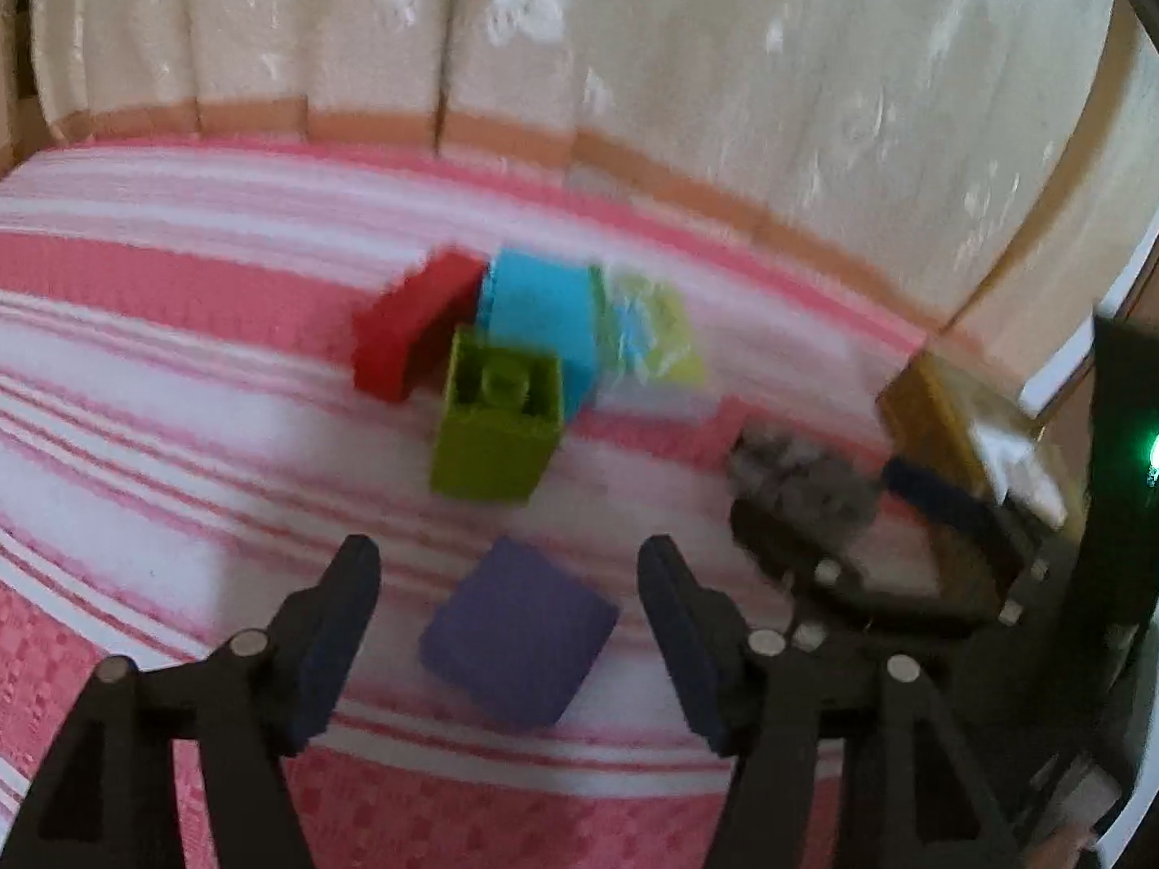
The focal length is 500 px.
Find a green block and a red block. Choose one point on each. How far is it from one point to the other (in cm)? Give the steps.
Green block: pixel (501, 428), depth ~ 12.6 cm
Red block: pixel (406, 333), depth ~ 15.1 cm
Gap in the image plane ~ 4.2 cm
Depth gap = 15.1 - 12.6 = 2.5 cm
Total distance = sqrt(gap in the image plane**2 + depth gap**2) = sqrt(4.2**2 + 2.5**2) = 4.9 cm
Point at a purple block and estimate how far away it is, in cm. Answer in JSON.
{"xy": [519, 635], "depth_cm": 11.7}
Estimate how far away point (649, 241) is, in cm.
30.2
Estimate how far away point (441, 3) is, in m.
0.219
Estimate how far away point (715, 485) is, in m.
0.187
